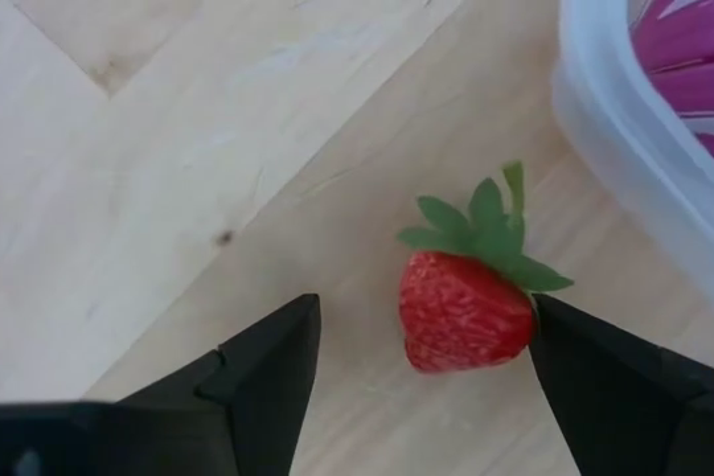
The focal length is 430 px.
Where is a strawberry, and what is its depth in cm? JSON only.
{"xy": [470, 279], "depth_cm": 9.7}
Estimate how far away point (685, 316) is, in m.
0.12
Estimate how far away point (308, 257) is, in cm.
11.3
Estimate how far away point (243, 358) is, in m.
0.07
